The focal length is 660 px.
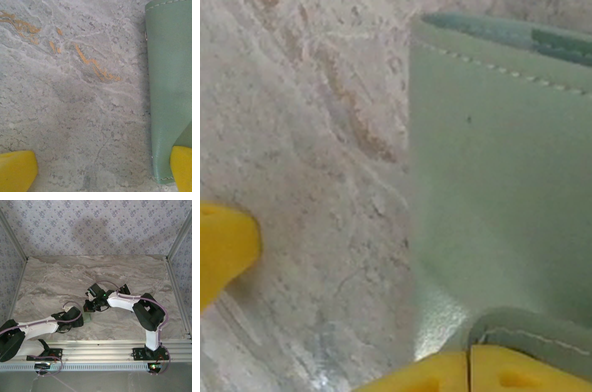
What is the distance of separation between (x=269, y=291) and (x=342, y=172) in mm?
61

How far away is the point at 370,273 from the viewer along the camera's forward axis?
0.180m

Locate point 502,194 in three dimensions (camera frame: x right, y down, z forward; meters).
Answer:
(0.016, 0.000, 0.098)

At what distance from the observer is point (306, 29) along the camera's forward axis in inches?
6.69

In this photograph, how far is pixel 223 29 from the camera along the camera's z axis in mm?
195

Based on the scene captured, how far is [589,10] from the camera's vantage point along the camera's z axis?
0.376 feet

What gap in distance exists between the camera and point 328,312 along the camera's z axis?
19.8 cm

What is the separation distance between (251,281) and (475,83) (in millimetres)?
147

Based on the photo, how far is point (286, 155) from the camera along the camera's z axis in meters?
0.191

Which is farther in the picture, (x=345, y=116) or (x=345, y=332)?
(x=345, y=332)

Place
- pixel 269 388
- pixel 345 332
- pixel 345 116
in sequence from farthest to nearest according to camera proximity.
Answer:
1. pixel 269 388
2. pixel 345 332
3. pixel 345 116

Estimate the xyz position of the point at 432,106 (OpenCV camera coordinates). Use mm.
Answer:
(6, -14, 105)

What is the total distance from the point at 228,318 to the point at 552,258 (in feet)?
0.566

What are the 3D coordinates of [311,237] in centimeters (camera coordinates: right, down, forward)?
(-2.4, 1.2, 19.3)

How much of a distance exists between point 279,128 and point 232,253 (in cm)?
4.5

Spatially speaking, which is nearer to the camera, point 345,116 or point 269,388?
point 345,116

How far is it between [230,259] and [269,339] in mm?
32

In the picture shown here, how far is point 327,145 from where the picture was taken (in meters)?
0.177

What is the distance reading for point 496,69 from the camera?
0.092 meters

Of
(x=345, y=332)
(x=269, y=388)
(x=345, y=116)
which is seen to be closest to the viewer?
(x=345, y=116)

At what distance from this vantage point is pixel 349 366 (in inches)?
7.81

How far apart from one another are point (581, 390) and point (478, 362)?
1.5 centimetres
